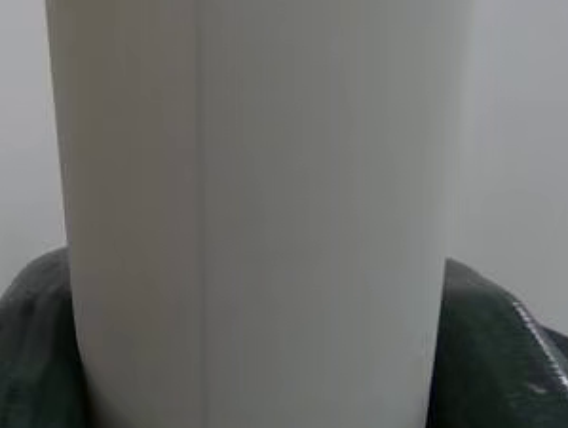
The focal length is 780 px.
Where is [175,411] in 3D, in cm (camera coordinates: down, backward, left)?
(1.6, -6.2, 0.9)

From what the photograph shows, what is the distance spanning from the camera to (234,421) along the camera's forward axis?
0.061 meters

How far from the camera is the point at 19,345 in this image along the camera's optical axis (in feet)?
0.214

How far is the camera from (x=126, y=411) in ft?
0.212

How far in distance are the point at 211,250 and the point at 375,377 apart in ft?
0.056

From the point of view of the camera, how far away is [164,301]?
0.060 metres

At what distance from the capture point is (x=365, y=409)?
6.3 cm

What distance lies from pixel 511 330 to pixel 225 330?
0.027 m

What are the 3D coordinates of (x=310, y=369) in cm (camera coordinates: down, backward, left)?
(1.2, -6.1, -0.2)

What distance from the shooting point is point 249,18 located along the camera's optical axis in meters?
0.055

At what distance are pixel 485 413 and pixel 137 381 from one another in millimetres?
28

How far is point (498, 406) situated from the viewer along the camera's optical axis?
0.063m

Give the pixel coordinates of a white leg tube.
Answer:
[249, 164]

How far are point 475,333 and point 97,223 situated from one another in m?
0.034

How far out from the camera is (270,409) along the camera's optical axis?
0.061 m
